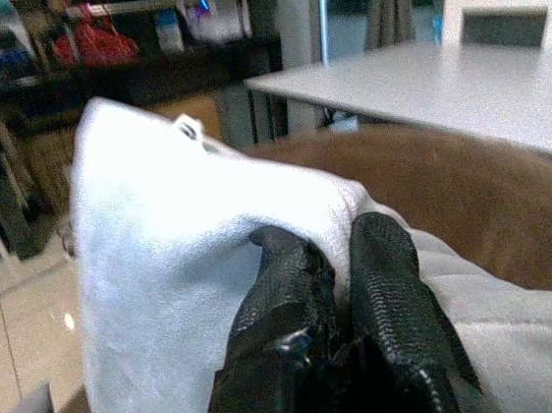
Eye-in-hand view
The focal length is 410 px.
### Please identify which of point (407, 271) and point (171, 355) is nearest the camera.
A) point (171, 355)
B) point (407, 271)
B)

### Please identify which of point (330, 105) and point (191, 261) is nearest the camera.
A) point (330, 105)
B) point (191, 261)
B)

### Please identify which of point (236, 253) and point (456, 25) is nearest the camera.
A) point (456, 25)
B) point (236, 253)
B)

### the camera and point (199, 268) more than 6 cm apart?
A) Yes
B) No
A)

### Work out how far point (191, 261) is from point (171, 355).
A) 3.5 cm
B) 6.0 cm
A)

